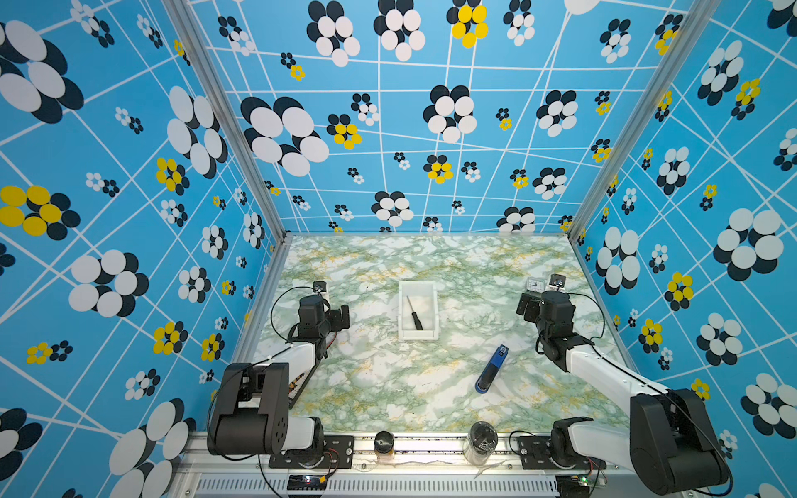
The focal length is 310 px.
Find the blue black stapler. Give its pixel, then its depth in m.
(482, 383), 0.817 m
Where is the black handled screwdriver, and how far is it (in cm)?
(419, 325), 96.1 cm
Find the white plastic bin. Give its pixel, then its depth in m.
(422, 295), 1.063 m
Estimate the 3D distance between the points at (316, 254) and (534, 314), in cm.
78.9
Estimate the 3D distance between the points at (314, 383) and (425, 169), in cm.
76.1
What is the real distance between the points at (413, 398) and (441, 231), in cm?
67.0
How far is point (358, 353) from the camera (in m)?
0.916
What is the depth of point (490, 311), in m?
1.008
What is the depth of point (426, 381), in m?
0.863
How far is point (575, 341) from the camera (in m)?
0.642
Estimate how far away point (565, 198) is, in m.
1.131
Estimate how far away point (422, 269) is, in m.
1.116
